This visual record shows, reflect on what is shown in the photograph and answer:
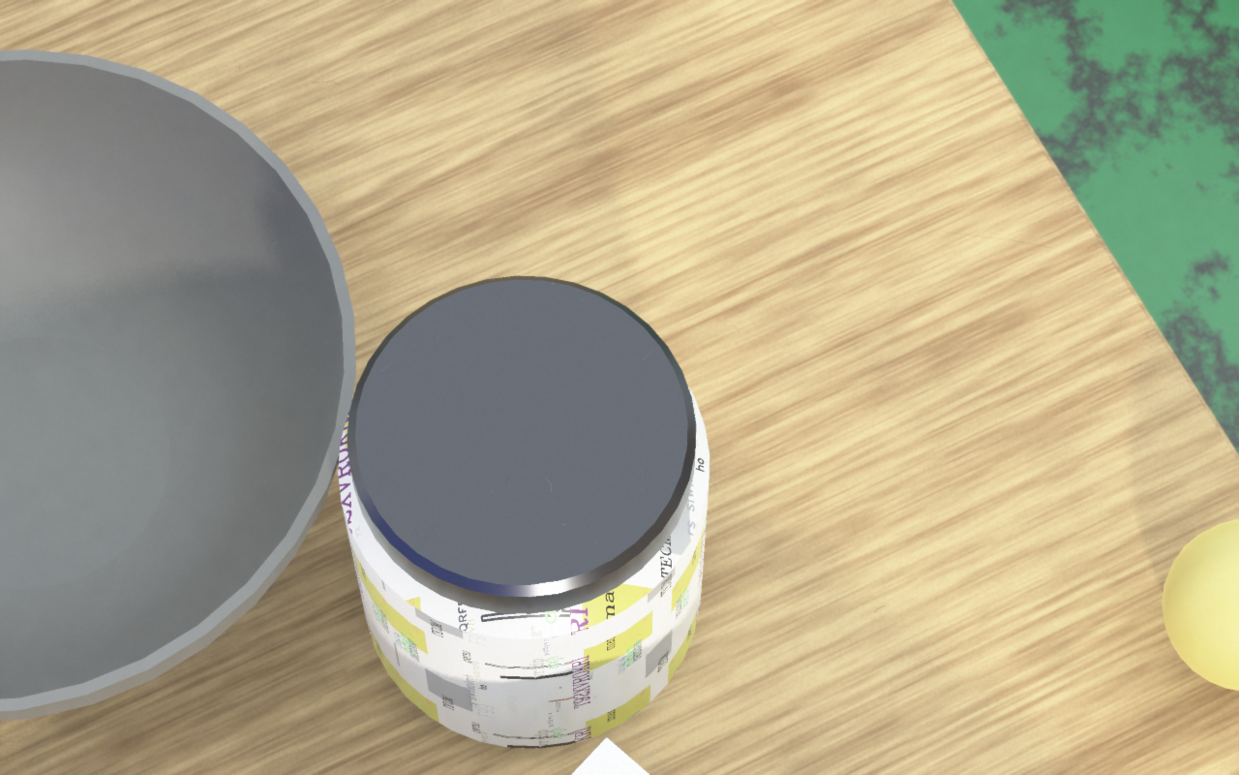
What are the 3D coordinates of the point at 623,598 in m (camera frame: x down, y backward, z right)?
(0.048, -0.716, 0.001)

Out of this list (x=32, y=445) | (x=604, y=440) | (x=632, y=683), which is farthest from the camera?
(x=32, y=445)

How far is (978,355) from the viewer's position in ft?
2.754

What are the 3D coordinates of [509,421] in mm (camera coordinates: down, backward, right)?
(8, -714, -25)

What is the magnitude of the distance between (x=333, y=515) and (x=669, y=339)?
0.332 ft

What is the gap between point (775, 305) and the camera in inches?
33.28

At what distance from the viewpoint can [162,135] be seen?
0.815 metres

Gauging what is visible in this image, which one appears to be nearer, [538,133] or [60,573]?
[60,573]

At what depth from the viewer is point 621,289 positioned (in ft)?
2.780

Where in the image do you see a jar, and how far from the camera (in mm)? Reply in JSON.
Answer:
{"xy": [527, 510], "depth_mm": 705}

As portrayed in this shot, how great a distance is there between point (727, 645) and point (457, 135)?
165 millimetres

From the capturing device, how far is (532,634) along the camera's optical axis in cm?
71.4

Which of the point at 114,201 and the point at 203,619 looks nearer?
the point at 203,619

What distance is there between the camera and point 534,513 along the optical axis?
2.313 ft

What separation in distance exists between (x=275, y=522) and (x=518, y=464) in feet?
0.343

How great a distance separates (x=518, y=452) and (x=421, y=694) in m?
0.094

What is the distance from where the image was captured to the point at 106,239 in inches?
32.91

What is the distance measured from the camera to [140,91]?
0.805 m
